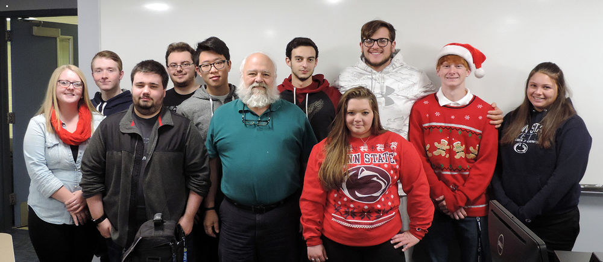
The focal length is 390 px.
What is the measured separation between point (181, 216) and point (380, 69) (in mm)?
1504

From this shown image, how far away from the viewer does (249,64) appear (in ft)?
7.11

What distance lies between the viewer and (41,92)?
4508 mm

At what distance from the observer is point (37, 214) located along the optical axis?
2256 mm

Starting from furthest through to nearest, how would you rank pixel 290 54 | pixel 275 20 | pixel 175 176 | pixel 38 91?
pixel 38 91 > pixel 275 20 > pixel 290 54 > pixel 175 176

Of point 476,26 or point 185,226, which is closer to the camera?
point 185,226

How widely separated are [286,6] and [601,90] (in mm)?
2235

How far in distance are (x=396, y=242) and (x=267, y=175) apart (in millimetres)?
733

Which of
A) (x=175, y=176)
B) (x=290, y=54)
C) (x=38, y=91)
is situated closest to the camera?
(x=175, y=176)

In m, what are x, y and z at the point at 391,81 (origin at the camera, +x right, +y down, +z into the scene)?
(0.57, -0.32, 2.47)

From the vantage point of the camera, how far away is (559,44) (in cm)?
258

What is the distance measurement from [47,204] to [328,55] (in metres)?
2.05

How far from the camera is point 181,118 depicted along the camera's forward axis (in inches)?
83.0

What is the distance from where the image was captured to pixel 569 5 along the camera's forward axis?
255 cm

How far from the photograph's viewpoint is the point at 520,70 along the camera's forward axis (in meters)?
2.64

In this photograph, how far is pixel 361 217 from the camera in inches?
74.7

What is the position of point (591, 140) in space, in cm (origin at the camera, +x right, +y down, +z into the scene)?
(177, 6, 236)

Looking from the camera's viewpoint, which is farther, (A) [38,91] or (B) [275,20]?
(A) [38,91]

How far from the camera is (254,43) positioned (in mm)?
3020

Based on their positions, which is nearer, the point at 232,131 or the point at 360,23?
the point at 232,131

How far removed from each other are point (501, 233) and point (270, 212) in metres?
1.13

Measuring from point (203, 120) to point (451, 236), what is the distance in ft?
5.61

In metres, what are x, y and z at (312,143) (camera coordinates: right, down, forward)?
(0.06, 0.07, 2.18)
